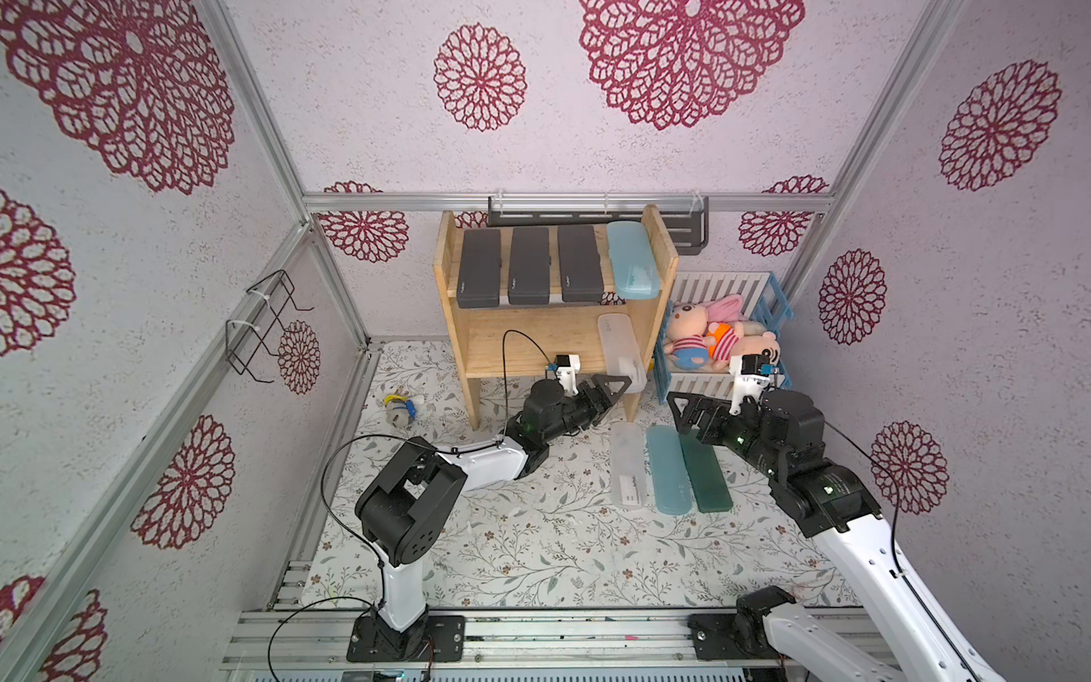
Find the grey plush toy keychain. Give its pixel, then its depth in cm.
(401, 411), 101.8 cm
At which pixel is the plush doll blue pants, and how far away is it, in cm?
(688, 348), 106.7 cm
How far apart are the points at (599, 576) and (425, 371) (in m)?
0.685
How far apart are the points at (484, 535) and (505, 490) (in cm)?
10.6
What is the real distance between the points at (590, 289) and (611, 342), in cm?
26.2
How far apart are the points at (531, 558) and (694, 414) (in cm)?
45.6
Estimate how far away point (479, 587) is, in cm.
81.2
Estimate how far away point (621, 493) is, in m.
0.917
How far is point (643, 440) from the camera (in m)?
1.023
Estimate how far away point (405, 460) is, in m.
0.526
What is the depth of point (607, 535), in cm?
87.9
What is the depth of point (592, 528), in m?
0.885
